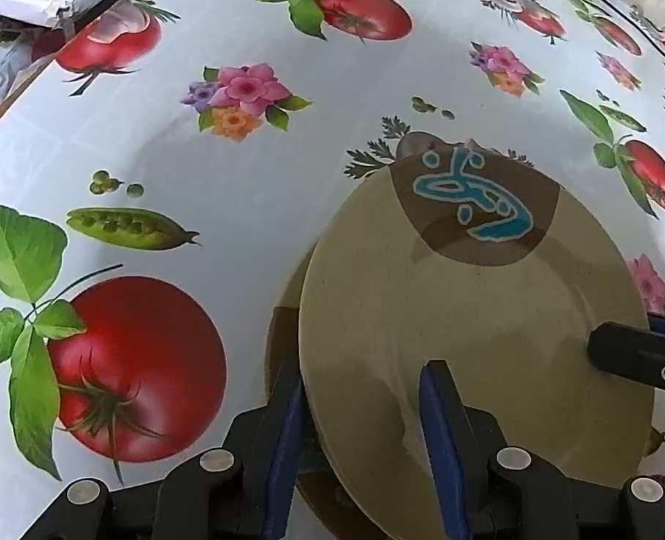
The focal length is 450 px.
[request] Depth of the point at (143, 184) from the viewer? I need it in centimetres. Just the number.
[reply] 17.3
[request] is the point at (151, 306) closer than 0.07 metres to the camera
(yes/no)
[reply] no
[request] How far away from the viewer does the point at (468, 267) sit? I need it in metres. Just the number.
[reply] 0.153
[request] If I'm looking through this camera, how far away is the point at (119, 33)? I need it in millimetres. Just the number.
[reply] 206
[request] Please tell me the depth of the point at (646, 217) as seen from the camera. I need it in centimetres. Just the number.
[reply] 23.9
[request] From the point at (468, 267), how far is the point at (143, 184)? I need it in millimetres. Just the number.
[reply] 132
